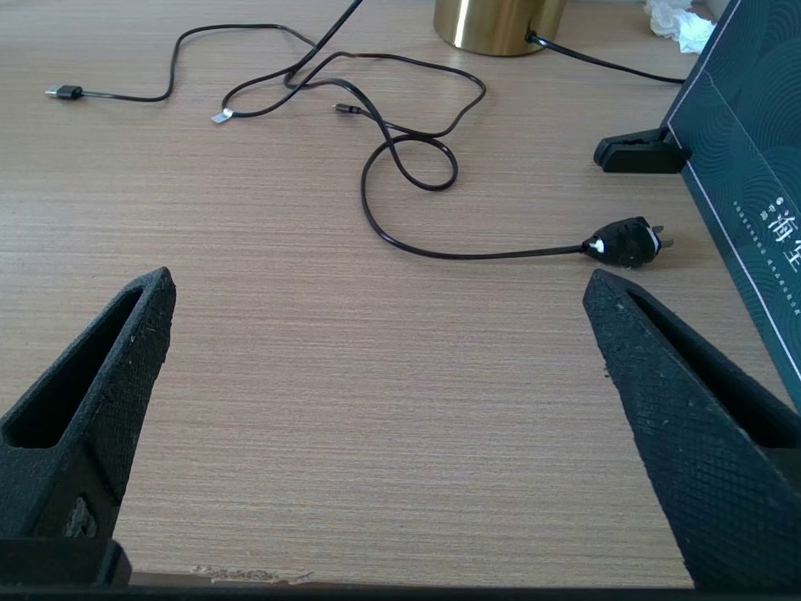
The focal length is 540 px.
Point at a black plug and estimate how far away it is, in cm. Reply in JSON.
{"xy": [623, 244], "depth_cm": 33.5}
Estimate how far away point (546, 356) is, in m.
0.306
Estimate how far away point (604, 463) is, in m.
0.270
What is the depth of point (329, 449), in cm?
27.3
